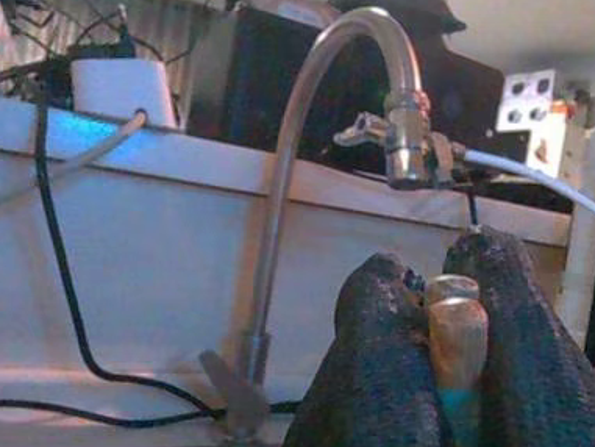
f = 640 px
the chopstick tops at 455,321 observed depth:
7.1 centimeters
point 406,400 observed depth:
6.4 centimeters
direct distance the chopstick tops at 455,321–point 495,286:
1.0 centimeters
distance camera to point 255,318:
50.3 centimeters
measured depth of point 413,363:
6.9 centimeters
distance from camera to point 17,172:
47.9 centimeters
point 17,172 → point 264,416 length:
25.1 centimeters
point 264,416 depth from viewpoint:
48.6 centimeters
